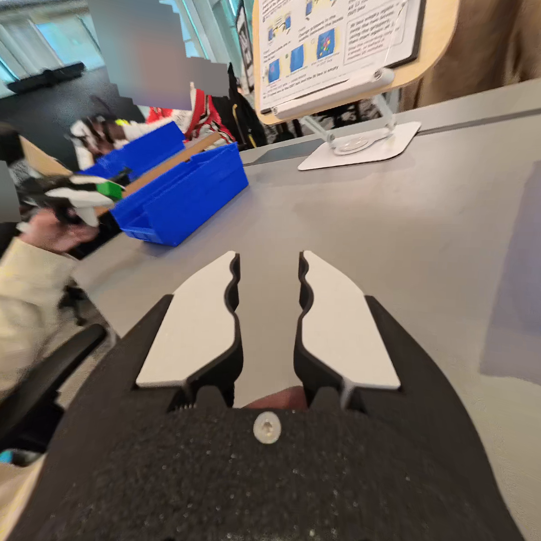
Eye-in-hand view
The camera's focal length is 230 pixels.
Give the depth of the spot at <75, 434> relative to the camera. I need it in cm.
5.1 cm.
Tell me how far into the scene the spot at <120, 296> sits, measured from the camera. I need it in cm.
42.0 cm.
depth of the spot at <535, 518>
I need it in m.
0.102 m.
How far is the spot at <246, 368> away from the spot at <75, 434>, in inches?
6.7 in.
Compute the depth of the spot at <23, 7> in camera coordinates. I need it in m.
2.935 m.
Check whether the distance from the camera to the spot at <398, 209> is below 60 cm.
Yes.
